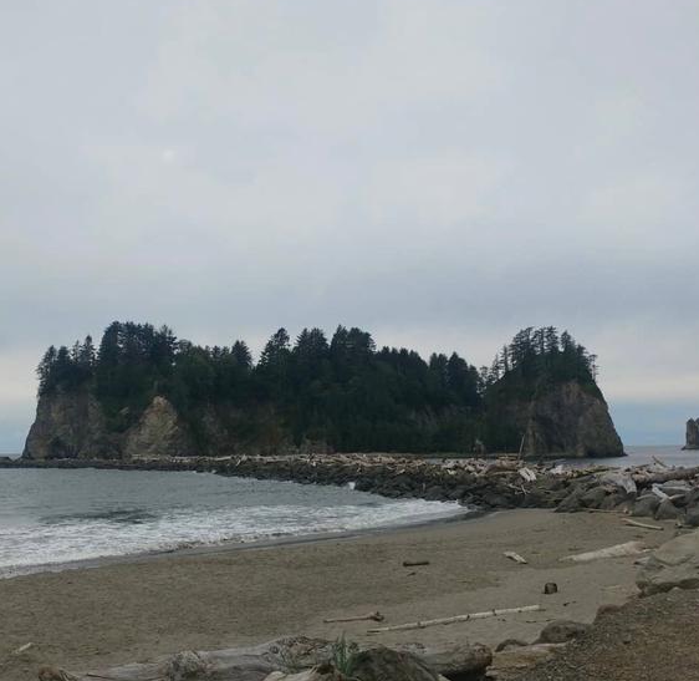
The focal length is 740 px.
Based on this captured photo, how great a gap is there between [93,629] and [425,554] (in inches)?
305

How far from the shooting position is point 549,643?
6.74 metres

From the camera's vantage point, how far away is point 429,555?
1523 cm

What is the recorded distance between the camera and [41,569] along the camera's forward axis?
50.2 ft

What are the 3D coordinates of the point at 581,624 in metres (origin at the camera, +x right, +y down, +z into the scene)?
(2.26, 2.77, 7.12)

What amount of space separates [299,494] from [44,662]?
32.8m

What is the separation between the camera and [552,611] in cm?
926

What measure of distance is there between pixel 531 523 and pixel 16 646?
52.4 ft

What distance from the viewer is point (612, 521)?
66.4 feet

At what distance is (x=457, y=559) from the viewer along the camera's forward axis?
14553 millimetres

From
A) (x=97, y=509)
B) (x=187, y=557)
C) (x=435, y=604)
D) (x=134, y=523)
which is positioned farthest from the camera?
(x=97, y=509)

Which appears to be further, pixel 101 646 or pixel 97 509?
pixel 97 509

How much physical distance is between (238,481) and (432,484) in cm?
2405

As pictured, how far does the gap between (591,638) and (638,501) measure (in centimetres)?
1718

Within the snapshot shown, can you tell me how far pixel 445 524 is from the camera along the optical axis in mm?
23034

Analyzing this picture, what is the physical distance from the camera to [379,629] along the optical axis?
8860 millimetres

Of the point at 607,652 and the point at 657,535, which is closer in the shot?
the point at 607,652

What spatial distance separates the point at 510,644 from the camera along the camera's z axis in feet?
22.9

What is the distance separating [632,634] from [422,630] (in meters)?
3.65

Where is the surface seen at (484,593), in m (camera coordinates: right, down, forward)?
(2.03, 3.80, 11.01)

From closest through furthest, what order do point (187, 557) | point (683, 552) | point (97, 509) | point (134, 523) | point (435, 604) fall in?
point (683, 552), point (435, 604), point (187, 557), point (134, 523), point (97, 509)

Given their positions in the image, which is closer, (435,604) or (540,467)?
(435,604)

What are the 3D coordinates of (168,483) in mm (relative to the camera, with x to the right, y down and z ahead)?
(-13568, 10777, 55348)
